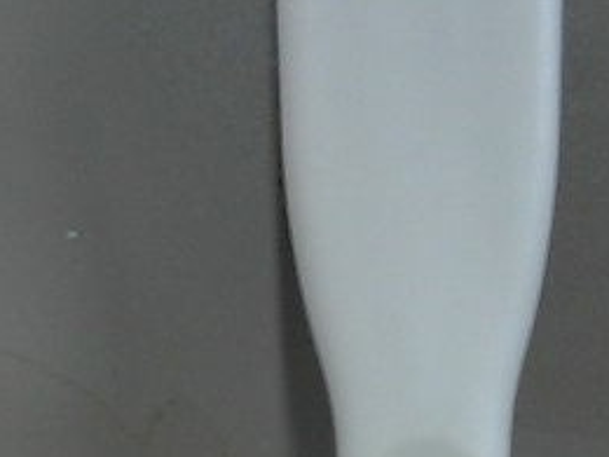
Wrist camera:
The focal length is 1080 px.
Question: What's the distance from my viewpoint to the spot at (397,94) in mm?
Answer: 149

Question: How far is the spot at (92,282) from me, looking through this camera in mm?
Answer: 204

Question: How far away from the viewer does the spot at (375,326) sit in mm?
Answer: 147

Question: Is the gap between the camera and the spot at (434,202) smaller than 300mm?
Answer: yes

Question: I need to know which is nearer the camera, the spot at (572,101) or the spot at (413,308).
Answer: spot at (413,308)

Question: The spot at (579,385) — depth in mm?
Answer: 201

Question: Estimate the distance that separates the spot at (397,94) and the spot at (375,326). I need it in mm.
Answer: 32

